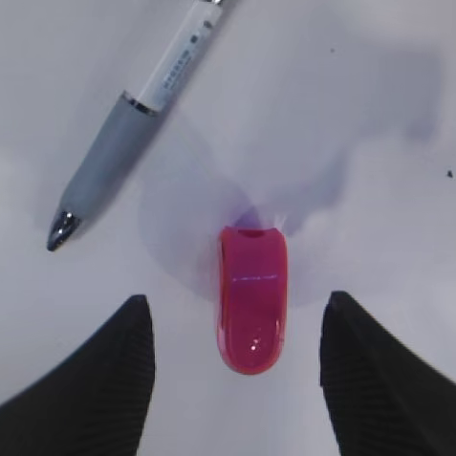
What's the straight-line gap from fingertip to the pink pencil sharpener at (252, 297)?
~1.1 cm
